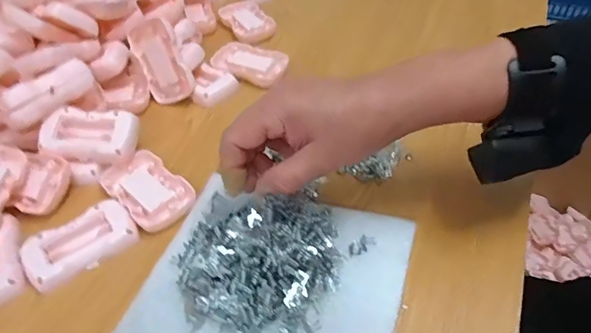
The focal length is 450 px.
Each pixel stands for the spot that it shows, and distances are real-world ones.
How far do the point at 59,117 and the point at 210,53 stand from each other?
246mm

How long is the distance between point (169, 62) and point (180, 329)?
297 millimetres

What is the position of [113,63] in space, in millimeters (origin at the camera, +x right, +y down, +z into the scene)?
(-202, -115, 496)

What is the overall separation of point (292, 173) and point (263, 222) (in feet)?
0.19

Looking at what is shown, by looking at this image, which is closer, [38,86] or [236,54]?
[38,86]

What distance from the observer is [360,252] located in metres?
0.35

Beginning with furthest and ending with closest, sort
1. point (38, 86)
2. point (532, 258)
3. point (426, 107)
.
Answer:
point (532, 258) > point (38, 86) > point (426, 107)

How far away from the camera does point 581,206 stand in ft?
4.18

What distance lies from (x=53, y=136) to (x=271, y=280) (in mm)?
257

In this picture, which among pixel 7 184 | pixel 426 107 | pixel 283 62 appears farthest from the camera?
pixel 283 62

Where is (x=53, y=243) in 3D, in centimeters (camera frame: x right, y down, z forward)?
(-19.8, 6.3, 36.5)

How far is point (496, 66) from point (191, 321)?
27.1cm

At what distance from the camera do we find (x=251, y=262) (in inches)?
12.71

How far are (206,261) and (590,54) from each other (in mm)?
323

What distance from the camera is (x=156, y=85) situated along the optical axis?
50.6 cm

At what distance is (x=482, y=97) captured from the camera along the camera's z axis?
0.29m

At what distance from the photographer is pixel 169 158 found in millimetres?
472

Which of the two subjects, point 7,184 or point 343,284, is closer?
point 343,284

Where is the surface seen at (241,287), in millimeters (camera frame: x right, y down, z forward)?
(-38, 85, 315)

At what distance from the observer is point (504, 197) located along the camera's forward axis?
0.39 m

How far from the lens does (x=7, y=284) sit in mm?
339

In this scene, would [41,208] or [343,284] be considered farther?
[41,208]

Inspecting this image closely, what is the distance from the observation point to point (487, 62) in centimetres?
29.6
